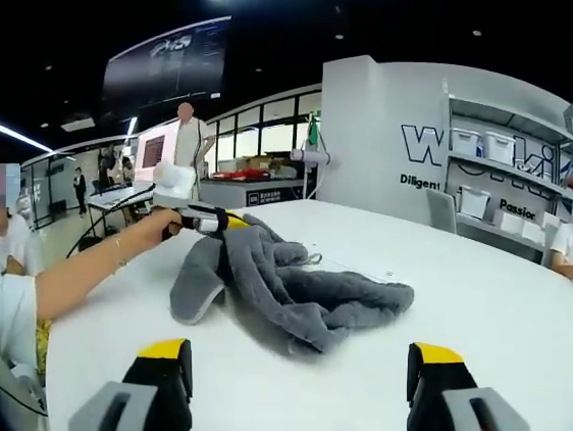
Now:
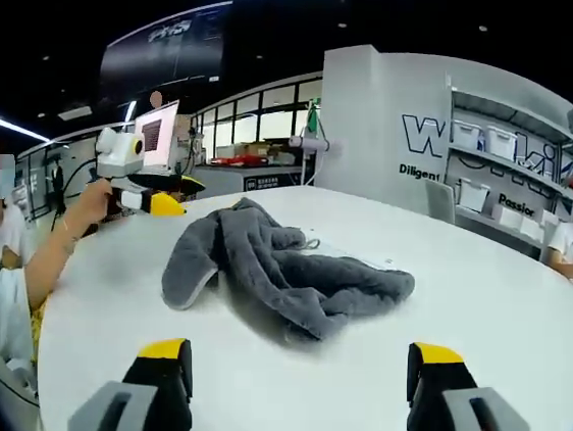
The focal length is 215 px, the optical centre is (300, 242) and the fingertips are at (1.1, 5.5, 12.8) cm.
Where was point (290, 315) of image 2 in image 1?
[293, 329]
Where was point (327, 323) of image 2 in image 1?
[329, 336]
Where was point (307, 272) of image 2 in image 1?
[309, 288]
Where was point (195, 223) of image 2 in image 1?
[200, 241]
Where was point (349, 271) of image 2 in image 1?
[349, 286]
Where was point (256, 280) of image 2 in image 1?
[260, 297]
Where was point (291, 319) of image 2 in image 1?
[294, 333]
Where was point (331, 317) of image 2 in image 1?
[332, 330]
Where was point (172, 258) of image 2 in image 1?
[180, 275]
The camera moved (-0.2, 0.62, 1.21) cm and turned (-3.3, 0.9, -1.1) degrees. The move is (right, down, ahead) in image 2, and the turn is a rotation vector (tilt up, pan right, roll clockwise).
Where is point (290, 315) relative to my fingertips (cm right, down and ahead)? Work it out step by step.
In image 1: (293, 329)
Lens distortion: small
Without the rotation = (293, 329) rotated by (3.3, -0.9, 1.1) degrees = (288, 315)
Shift in x = 288 − 290 = -2 px, too small to triangulate
Depth by eye ≈ 19.9 cm
Right of the camera ≈ -1.0 cm
Down from the camera ≈ 7.0 cm
From the fingertips = (right, down, depth) − fingertips = (-1.0, 7.0, 19.9) − (1.1, 5.5, 12.8) = (-2.1, 1.5, 7.1) cm
Is that point where the fingertips would close? no
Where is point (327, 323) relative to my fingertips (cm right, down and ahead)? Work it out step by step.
In image 1: (329, 336)
Lens distortion: small
Without the rotation = (329, 336) rotated by (3.3, -0.9, 1.1) degrees = (323, 322)
Shift in x = 323 − 327 = -4 px, too small to triangulate
Depth by eye ≈ 20.2 cm
Right of the camera ≈ 2.7 cm
Down from the camera ≈ 8.0 cm
From the fingertips = (right, down, depth) − fingertips = (2.7, 8.0, 20.2) − (1.1, 5.5, 12.8) = (1.6, 2.5, 7.4) cm
Is that point where the fingertips would close? no
